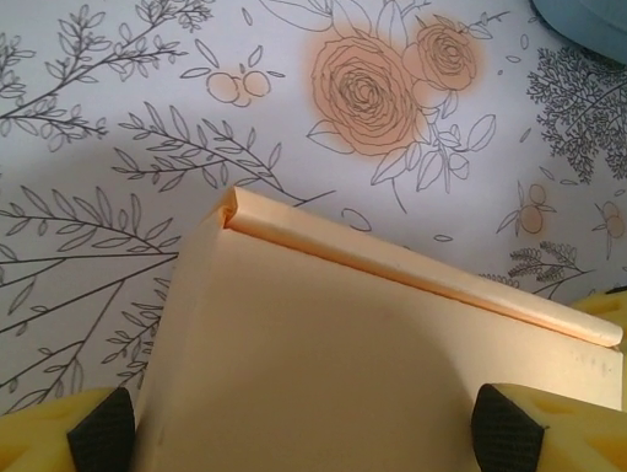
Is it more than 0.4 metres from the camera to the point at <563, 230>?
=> no
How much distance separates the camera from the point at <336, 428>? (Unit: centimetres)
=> 8.2 centimetres
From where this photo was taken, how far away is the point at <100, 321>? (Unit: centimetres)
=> 10.9 centimetres
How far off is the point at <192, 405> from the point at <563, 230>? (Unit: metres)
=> 0.162 metres
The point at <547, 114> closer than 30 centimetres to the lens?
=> yes
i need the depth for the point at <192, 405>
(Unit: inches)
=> 2.9 inches
